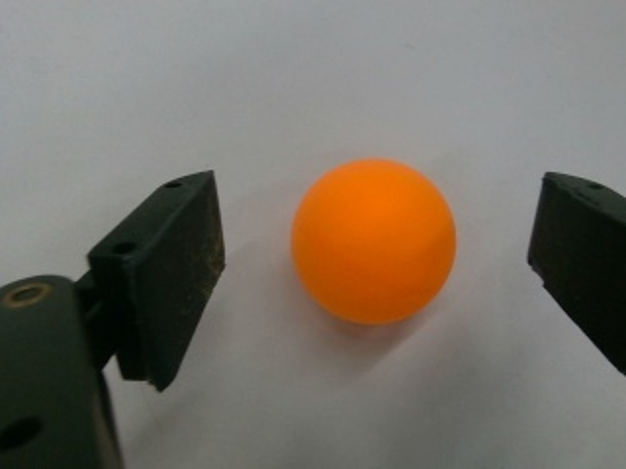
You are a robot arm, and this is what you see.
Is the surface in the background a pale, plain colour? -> Yes, the surface is a plain pale grey or white.
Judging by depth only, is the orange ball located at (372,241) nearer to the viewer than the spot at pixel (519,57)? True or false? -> true
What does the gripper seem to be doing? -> It seems to be lining up its open jaws to grasp an orange ball.
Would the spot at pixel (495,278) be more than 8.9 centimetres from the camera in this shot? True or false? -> true
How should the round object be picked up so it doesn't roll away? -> Centre it between the two jaws and close them slowly and gently around its middle.
